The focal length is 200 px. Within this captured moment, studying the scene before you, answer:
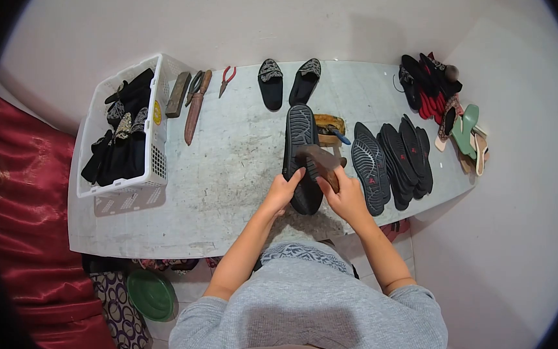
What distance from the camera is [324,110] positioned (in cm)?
65.9

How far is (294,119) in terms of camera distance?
0.422 meters

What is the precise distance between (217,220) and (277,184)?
0.248 metres

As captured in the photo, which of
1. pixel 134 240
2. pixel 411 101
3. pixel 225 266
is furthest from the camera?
pixel 411 101

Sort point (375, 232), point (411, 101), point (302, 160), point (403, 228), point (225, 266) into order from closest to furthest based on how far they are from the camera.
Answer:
point (375, 232) < point (225, 266) < point (302, 160) < point (411, 101) < point (403, 228)

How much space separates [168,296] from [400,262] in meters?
1.490

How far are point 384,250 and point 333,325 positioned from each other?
197 millimetres

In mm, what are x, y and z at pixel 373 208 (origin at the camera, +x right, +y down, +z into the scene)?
(287, 105, 553)

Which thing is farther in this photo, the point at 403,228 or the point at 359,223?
the point at 403,228

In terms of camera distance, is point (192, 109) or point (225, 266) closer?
point (225, 266)

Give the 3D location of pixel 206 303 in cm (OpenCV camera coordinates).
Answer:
(-12.0, 20.8, 25.8)

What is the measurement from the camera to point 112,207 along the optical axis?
0.535 metres

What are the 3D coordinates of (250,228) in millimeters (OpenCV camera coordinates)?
(-57, 107, 381)

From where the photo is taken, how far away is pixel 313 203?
431 mm

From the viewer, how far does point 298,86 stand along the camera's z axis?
0.662 meters

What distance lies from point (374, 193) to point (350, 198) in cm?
28.9

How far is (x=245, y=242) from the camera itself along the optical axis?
0.372 meters

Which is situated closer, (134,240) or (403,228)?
(134,240)

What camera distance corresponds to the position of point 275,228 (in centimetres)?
54.5

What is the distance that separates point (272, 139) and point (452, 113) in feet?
2.573

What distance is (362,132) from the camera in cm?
62.8

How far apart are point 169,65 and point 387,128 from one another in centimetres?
84.2

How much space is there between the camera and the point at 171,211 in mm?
549
